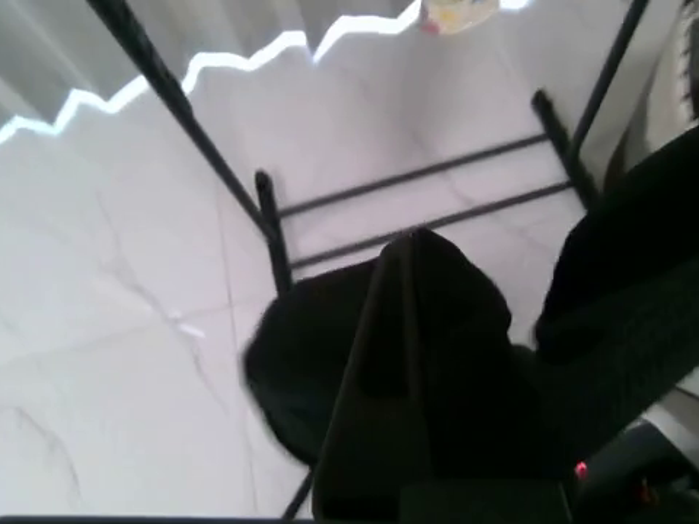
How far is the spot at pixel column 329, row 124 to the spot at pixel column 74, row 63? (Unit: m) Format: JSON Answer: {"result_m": 0.67}
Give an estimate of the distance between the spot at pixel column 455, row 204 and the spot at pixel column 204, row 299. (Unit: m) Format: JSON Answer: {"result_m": 0.61}
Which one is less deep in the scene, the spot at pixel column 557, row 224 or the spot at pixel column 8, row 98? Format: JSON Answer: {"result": "spot at pixel column 557, row 224"}
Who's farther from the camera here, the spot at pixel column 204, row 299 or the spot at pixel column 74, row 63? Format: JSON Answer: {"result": "spot at pixel column 74, row 63"}
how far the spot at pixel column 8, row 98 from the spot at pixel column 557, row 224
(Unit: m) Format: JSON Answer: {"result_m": 1.40}
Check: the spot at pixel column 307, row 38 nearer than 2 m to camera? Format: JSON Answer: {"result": true}
